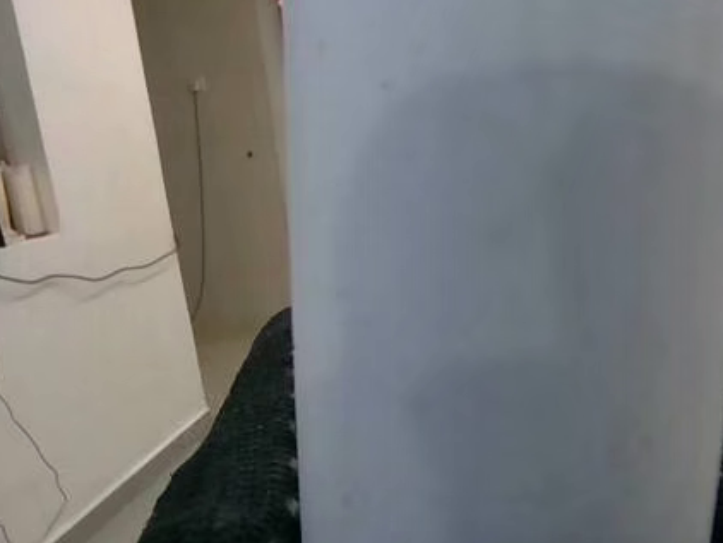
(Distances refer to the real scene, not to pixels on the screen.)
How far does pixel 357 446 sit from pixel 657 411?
0.03 m

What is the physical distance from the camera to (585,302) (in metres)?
0.06

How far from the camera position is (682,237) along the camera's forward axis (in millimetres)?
57

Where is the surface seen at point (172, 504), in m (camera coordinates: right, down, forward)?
(-0.016, 0.020, 0.062)

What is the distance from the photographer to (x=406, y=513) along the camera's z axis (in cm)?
5.4

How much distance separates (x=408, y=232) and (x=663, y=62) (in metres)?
0.02

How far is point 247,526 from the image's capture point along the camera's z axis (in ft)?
0.19

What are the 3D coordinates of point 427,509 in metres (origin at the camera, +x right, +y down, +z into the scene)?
(0.005, 0.019, 0.054)

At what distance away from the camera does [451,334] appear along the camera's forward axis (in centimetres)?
5.6

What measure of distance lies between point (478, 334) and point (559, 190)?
0.01 meters

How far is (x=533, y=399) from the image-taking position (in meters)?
0.06

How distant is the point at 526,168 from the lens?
5.4cm

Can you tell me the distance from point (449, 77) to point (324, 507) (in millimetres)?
36

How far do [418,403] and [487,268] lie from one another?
0.48 inches

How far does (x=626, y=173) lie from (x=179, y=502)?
1.84 inches

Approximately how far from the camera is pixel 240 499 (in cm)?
6.1

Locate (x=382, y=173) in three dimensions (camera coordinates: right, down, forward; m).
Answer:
(0.002, -0.008, 0.057)

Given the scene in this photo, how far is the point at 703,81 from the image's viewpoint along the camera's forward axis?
0.178 feet
